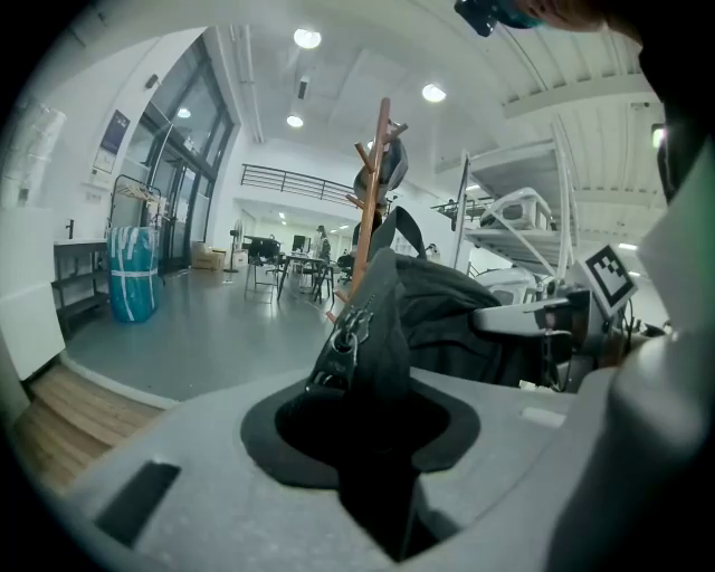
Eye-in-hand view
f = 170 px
measured distance the point at <412, 191> to the point at <316, 317> (feet): 22.1
the point at <279, 163> depth estimate (feet): 15.6
the point at <283, 154> range from camera (feet): 15.4
